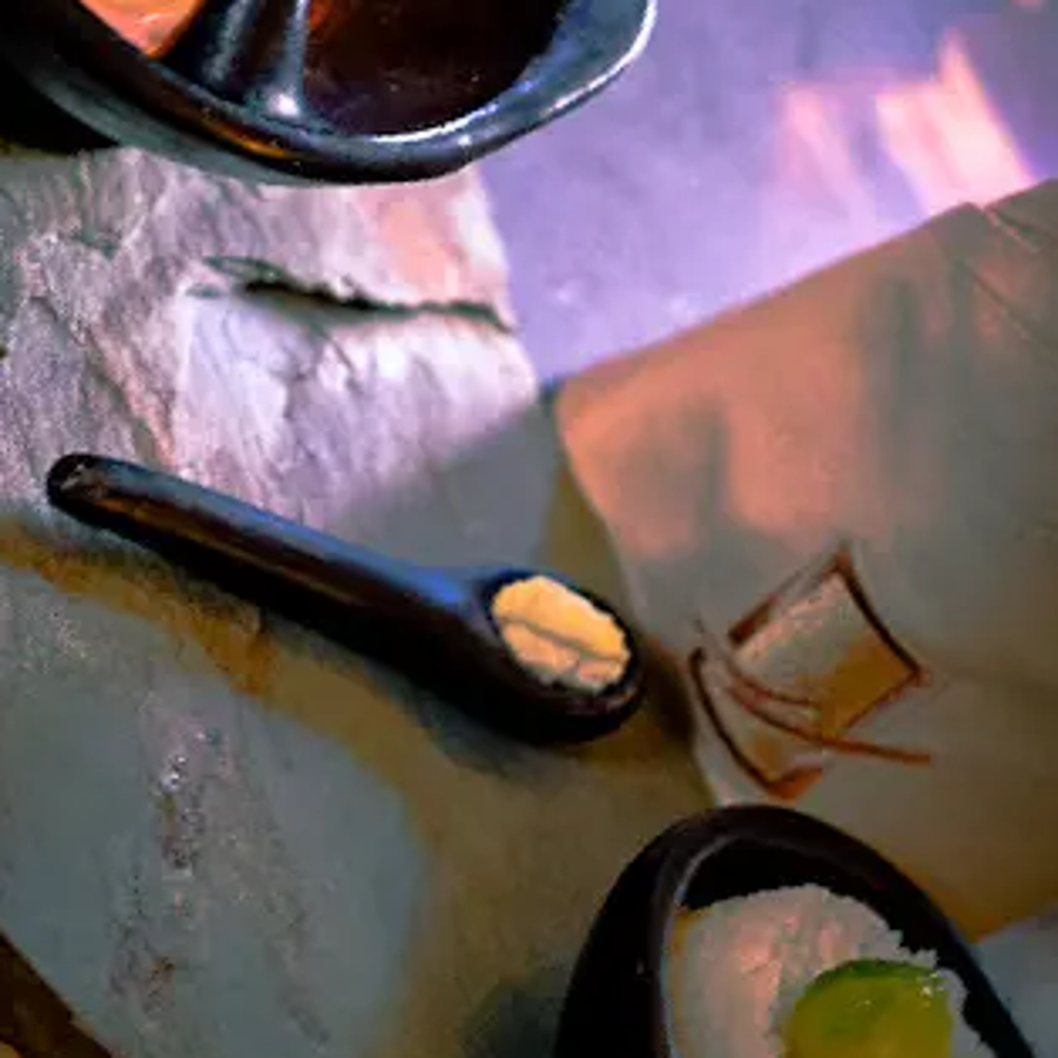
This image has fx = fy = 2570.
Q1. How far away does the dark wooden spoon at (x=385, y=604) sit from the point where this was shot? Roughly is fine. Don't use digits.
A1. forty-nine centimetres

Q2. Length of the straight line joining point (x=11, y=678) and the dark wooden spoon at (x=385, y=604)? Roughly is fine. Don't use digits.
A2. nine centimetres

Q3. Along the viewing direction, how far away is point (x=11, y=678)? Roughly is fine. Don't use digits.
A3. forty-four centimetres

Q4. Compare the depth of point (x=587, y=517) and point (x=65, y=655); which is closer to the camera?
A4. point (x=65, y=655)

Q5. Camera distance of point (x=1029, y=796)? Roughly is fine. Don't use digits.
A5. fifty-nine centimetres

